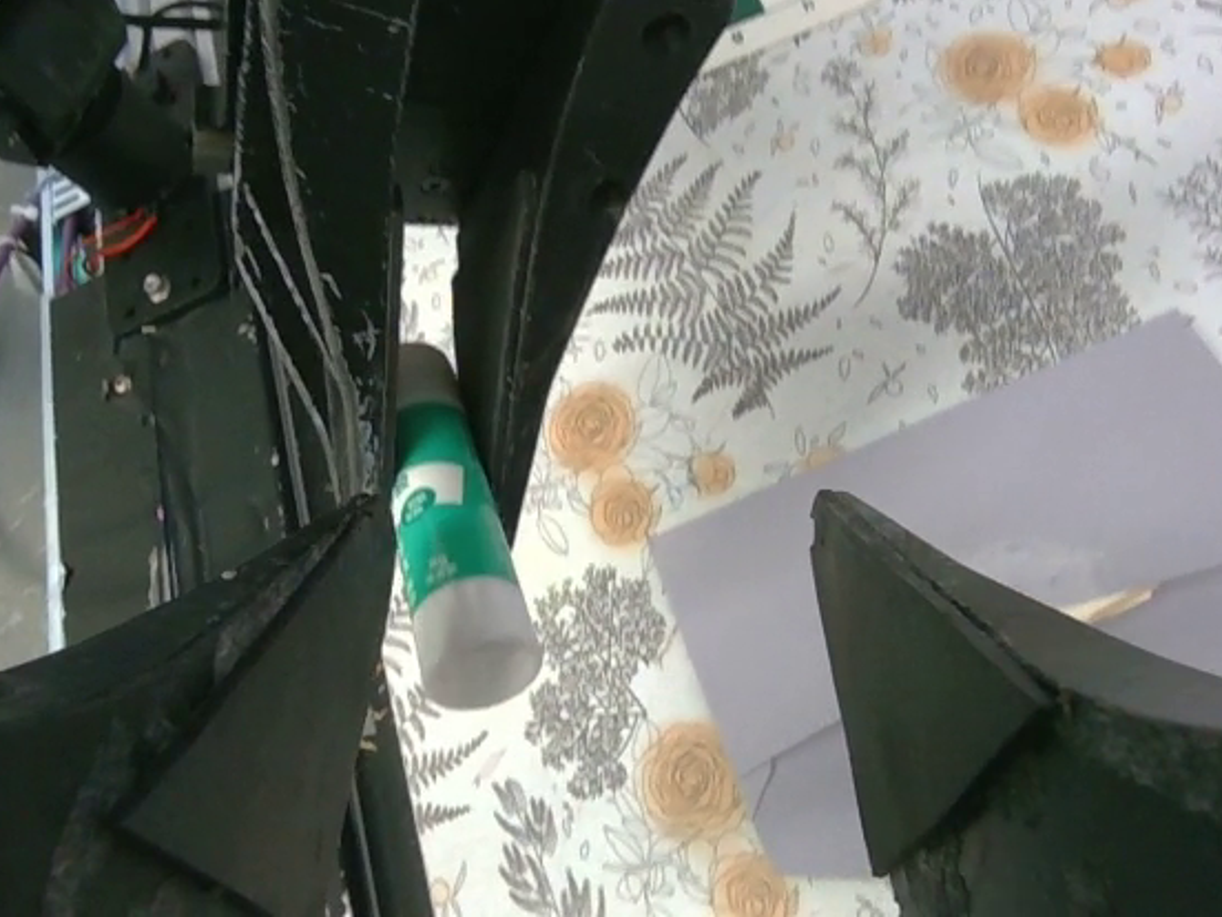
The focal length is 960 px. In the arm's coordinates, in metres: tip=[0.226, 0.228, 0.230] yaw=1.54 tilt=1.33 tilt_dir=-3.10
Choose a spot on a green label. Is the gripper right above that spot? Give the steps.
Green label: at (448, 528)
Where the gripper would land: (781, 700)
Gap right in the image ~ -0.030 m
Gap up in the image ~ 0.003 m
Image right, in the arm's axes = (cos(yaw), sin(yaw)) = (cos(1.54), sin(1.54)) = (0.031, 1.000)
Image up, in the arm's axes = (-sin(yaw), cos(yaw)) = (-1.000, 0.031)
Move = gap right * image right + gap up * image up = -0.030 * (0.031, 1.000) + 0.003 * (-1.000, 0.031) = (-0.004, -0.030) m
Goal = tip + move = (0.226, 0.228) + (-0.004, -0.030) = (0.222, 0.198) m
Distance to move = sqrt((-0.004)**2 + (-0.030)**2) = 0.030 m
Lined up (within 0.02 m)? 0.030 >= 0.02, so no
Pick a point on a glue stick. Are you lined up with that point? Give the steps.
Glue stick: at (474, 634)
Where the gripper would land: (781, 700)
Gap right in the image ~ -0.021 m
Gap up in the image ~ -0.017 m, ignoring height (the point only appears above the landing spot because of the viewpoint)
Image right, in the arm's axes = (cos(yaw), sin(yaw)) = (cos(1.54), sin(1.54)) = (0.031, 1.000)
Image up, in the arm's axes = (-sin(yaw), cos(yaw)) = (-1.000, 0.031)
Move = gap right * image right + gap up * image up = -0.021 * (0.031, 1.000) + (-0.017) * (-1.000, 0.031) = (0.016, -0.022) m
Goal = tip + move = (0.226, 0.228) + (0.016, -0.022) = (0.242, 0.206) m
Distance to move = sqrt(0.016**2 + (-0.022)**2) = 0.027 m
Lined up (within 0.02 m)? 0.027 >= 0.02, so no
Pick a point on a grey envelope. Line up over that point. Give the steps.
Grey envelope: at (1101, 483)
Where the gripper would land: (781, 700)
Gap right in the image ~ 0.120 m
Gap up in the image ~ 0.070 m
Image right, in the arm's axes = (cos(yaw), sin(yaw)) = (cos(1.54), sin(1.54)) = (0.031, 1.000)
Image up, in the arm's axes = (-sin(yaw), cos(yaw)) = (-1.000, 0.031)
Move = gap right * image right + gap up * image up = 0.120 * (0.031, 1.000) + 0.070 * (-1.000, 0.031) = (-0.066, 0.122) m
Goal = tip + move = (0.226, 0.228) + (-0.066, 0.122) = (0.160, 0.350) m
Distance to move = sqrt((-0.066)**2 + 0.122**2) = 0.139 m
Already lined up (within 0.02 m)? 0.139 >= 0.02, so no
